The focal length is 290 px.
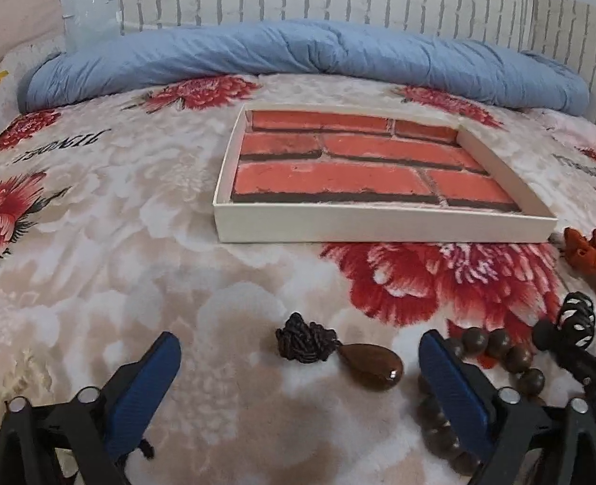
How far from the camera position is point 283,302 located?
0.585 feet

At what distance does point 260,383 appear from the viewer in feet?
0.460

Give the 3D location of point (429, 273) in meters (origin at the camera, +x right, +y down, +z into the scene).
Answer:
(0.098, 0.022, 0.203)

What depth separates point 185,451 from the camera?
0.353 ft

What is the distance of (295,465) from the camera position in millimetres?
109

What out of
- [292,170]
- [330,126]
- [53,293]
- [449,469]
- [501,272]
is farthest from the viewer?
[330,126]

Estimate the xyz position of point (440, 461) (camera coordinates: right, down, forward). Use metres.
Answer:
(0.074, 0.111, 0.106)

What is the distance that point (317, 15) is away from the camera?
86.7 cm

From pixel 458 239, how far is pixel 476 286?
1.78 inches

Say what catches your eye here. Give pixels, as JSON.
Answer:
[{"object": "brown wooden bead bracelet", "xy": [495, 354]}]

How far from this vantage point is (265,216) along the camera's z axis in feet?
0.635

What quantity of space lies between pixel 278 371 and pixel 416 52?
839 millimetres

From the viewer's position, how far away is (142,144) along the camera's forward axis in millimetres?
337

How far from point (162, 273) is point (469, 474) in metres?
0.224

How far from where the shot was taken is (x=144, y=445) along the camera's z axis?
0.106 metres

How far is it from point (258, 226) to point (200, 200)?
0.077 m

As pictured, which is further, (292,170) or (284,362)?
(292,170)

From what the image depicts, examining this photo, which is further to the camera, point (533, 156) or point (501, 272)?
point (533, 156)
